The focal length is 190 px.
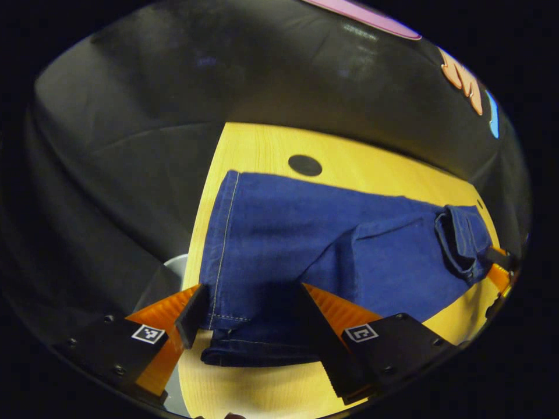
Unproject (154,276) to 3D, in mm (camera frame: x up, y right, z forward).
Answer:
(-267, -425, 502)

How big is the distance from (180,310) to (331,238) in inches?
6.07

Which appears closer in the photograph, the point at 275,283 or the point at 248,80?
the point at 275,283

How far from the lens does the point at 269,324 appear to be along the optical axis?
0.120 meters

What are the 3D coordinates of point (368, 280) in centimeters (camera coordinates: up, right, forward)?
(-7.8, 9.0, 15.8)

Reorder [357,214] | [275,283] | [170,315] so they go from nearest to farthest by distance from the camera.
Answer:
[170,315] → [275,283] → [357,214]

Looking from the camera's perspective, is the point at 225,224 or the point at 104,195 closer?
the point at 225,224

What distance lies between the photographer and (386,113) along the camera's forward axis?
0.287 m

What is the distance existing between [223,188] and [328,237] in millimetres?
130

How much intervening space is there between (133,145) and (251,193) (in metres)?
0.301

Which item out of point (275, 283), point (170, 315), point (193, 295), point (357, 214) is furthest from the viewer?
point (357, 214)

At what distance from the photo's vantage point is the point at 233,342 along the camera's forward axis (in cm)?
10.2

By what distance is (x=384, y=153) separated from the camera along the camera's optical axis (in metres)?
0.371

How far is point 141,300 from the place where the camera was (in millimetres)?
422

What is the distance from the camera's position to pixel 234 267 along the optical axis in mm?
148

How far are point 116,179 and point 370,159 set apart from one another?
0.561 m

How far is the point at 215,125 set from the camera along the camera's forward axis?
314 millimetres

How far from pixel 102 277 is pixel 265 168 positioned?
527 mm

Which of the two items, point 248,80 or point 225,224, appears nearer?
point 225,224

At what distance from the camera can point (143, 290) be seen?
44.2 centimetres

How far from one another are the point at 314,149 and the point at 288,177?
0.114 meters

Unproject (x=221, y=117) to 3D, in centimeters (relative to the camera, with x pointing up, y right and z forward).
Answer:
(20.0, -10.4, 30.3)

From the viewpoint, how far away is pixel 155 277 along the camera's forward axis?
505 millimetres
